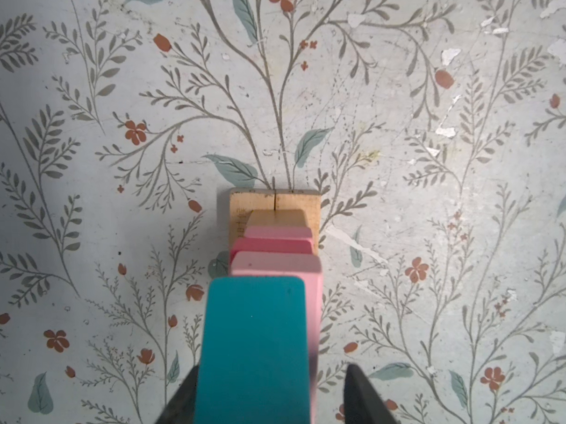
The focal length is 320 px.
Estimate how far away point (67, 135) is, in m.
0.182
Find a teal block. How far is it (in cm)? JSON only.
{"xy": [253, 400], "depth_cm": 7.7}
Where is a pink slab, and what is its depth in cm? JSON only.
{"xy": [253, 264], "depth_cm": 10.3}
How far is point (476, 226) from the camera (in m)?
0.184
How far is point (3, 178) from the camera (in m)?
0.188
